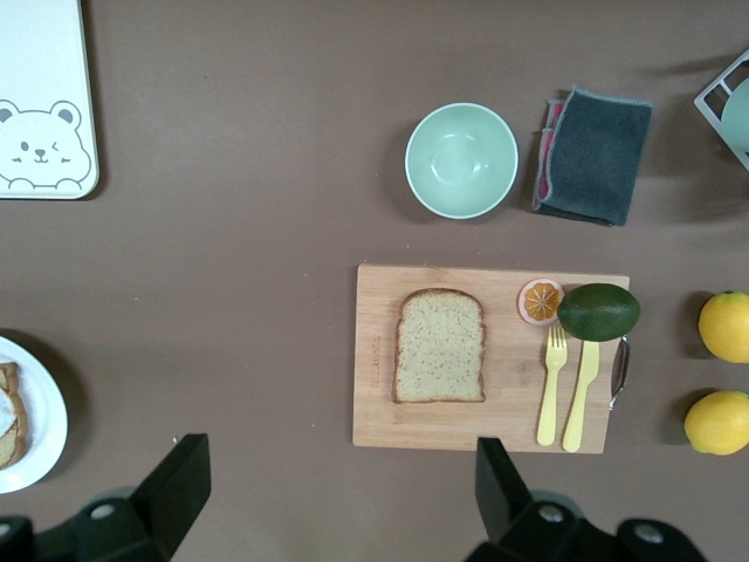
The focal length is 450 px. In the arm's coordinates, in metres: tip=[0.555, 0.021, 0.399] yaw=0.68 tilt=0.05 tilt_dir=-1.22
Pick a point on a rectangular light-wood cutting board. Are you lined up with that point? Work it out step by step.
Rectangular light-wood cutting board: pixel (516, 344)
Where the gripper would land: (371, 278)
Error right in the image ≈ 0.180 m
Error up in the image ≈ -0.085 m
Image right, in the arm's axes = (cos(yaw), sin(yaw)) = (cos(0.68), sin(0.68)) = (0.778, 0.629)
Image up, in the arm's axes = (-sin(yaw), cos(yaw)) = (-0.629, 0.778)
Move = error right × image right + error up × image up = 0.180 × (0.778, 0.629) + (-0.085) × (-0.629, 0.778) = (0.194, 0.047) m
Goal = tip + move = (0.555, 0.021) + (0.194, 0.047) = (0.749, 0.068) m
Length of the move = √(0.194² + 0.047²) = 0.200 m
Lined up (within 0.02 m)? 0.200 ≥ 0.02, so no
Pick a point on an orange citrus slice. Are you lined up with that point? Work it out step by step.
Orange citrus slice: pixel (540, 299)
Where the gripper would land: (371, 278)
Error right in the image ≈ 0.204 m
Error up in the image ≈ -0.026 m
Image right, in the arm's axes = (cos(yaw), sin(yaw)) = (cos(0.68), sin(0.68)) = (0.778, 0.629)
Image up, in the arm's axes = (-sin(yaw), cos(yaw)) = (-0.629, 0.778)
Move = error right × image right + error up × image up = 0.204 × (0.778, 0.629) + (-0.026) × (-0.629, 0.778) = (0.175, 0.108) m
Goal = tip + move = (0.555, 0.021) + (0.175, 0.108) = (0.730, 0.129) m
Length of the move = √(0.175² + 0.108²) = 0.206 m
Lined up (within 0.02 m)? 0.206 ≥ 0.02, so no
